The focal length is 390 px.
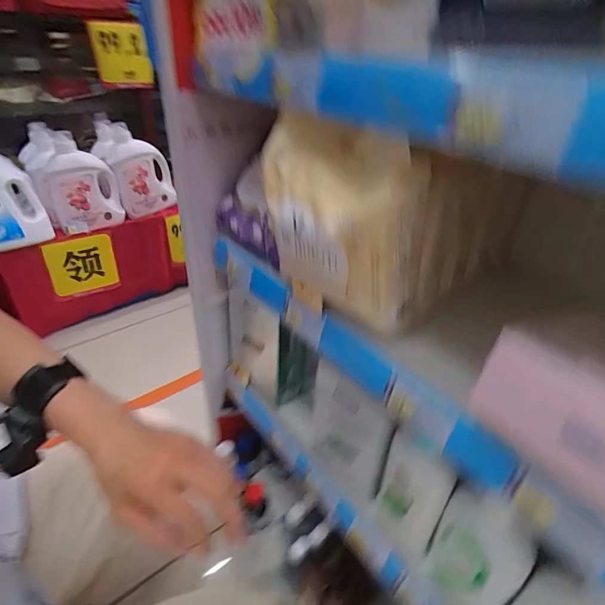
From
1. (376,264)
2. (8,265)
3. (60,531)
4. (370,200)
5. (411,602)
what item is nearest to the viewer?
(370,200)

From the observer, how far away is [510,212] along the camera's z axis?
1.440 ft

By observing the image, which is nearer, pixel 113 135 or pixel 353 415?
pixel 353 415

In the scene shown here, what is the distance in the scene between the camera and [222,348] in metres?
0.718

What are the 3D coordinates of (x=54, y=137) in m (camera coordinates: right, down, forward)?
(-0.811, -0.540, 1.278)

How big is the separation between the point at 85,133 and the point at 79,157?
29.9cm

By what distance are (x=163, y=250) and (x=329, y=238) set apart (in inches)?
50.82

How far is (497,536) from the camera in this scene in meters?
0.329

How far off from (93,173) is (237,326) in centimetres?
99.9

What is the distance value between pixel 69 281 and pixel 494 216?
1334 millimetres

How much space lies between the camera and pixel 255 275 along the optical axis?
50.0 centimetres

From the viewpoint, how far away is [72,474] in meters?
0.516

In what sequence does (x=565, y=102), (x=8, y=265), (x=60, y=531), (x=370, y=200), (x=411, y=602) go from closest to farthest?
(x=565, y=102) → (x=370, y=200) → (x=411, y=602) → (x=60, y=531) → (x=8, y=265)

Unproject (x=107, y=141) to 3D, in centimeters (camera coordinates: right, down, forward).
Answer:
(-68.1, -56.0, 136.2)

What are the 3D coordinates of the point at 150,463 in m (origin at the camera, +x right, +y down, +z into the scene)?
(-0.125, 0.131, 0.320)

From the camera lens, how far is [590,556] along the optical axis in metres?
0.256

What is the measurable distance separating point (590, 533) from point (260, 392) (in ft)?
1.488

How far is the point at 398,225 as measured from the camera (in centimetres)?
28.8

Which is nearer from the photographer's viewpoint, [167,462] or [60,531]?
[167,462]

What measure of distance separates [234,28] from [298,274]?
0.809 feet

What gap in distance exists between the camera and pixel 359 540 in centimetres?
48.3

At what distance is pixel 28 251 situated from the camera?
1210 millimetres

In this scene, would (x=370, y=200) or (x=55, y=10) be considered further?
(x=55, y=10)
